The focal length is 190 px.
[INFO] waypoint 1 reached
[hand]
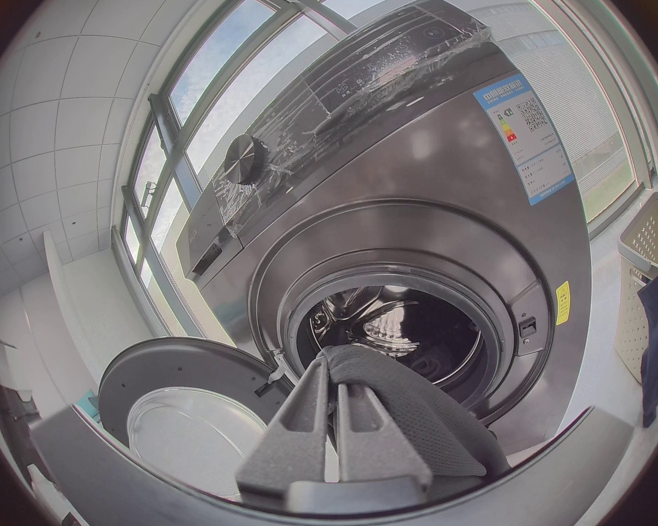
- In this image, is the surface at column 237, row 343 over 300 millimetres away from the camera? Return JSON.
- {"result": true}
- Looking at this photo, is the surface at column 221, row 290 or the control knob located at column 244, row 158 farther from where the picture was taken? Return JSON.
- {"result": "surface at column 221, row 290"}
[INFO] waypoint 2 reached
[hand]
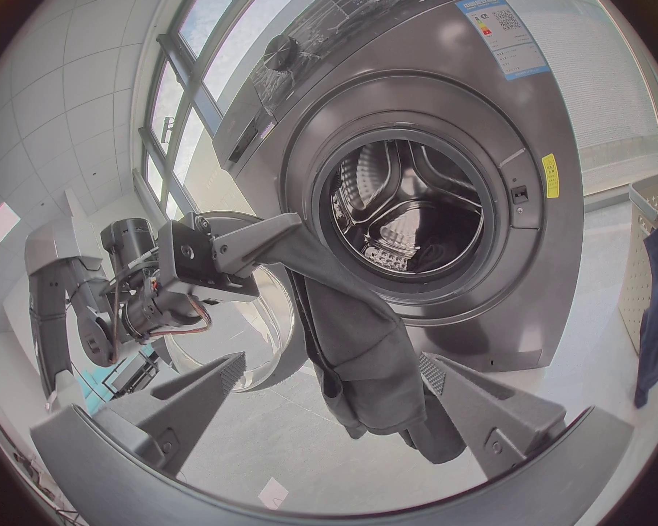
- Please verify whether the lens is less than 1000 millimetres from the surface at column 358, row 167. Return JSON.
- {"result": true}
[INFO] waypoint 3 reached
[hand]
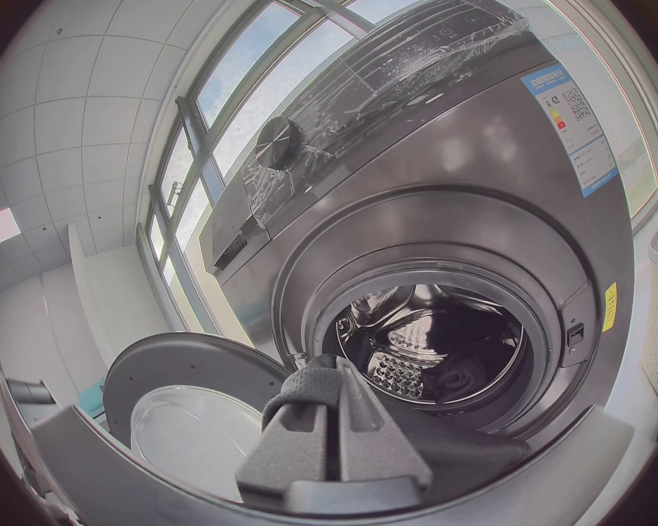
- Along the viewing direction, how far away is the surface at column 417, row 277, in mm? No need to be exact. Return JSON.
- {"result_mm": 165}
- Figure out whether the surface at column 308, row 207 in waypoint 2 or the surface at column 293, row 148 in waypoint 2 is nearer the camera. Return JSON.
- {"result": "surface at column 293, row 148 in waypoint 2"}
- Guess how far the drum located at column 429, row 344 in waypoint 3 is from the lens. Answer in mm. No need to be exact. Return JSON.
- {"result_mm": 480}
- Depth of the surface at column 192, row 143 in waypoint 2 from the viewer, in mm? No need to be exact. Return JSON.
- {"result_mm": 1507}
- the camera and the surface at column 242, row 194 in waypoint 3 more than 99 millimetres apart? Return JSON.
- {"result": true}
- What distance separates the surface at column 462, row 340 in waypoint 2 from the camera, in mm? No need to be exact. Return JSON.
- {"result_mm": 341}
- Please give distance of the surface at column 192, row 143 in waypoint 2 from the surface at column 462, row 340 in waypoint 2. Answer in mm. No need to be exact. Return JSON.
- {"result_mm": 2537}
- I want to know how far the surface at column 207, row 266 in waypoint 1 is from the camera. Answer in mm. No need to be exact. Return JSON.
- {"result_mm": 298}
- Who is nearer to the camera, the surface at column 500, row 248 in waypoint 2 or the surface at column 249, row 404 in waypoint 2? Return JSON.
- {"result": "surface at column 500, row 248 in waypoint 2"}
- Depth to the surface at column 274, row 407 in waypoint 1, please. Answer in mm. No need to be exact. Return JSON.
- {"result_mm": 289}
